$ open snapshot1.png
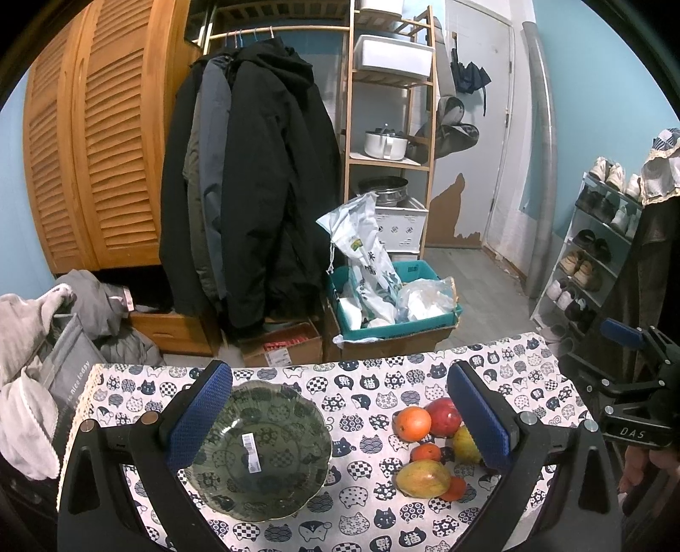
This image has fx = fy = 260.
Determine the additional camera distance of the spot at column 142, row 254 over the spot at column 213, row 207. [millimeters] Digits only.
112
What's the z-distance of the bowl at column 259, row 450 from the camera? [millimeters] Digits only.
359
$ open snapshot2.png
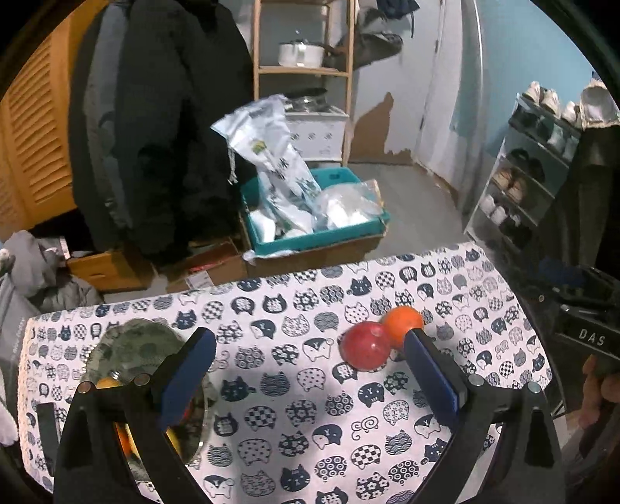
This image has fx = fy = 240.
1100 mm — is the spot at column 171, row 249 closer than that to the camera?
yes
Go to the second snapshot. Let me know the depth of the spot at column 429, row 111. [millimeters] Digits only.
1380
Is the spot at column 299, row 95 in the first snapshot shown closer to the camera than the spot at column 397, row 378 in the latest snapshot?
no
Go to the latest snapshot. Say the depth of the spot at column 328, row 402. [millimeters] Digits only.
282
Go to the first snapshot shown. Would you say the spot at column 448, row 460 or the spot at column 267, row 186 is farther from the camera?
spot at column 267, row 186
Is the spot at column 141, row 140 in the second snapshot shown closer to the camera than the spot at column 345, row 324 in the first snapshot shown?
yes
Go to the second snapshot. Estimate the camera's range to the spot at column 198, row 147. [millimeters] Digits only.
477
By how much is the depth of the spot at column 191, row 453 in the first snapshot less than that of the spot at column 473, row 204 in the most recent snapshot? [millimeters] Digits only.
1176
